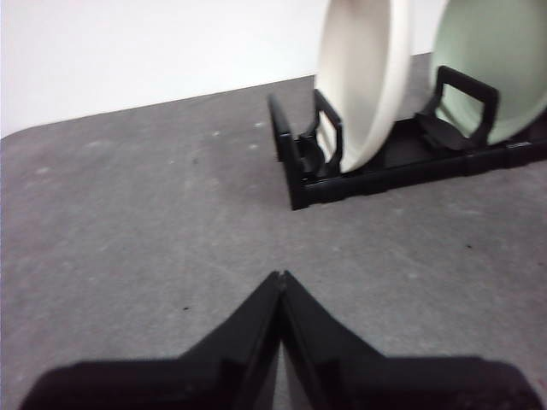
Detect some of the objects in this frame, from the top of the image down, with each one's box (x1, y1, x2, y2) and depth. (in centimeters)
1. white plate: [315, 0, 410, 173], 38.6 cm
2. light green plate: [431, 0, 547, 144], 38.2 cm
3. black dish rack: [268, 66, 547, 210], 42.6 cm

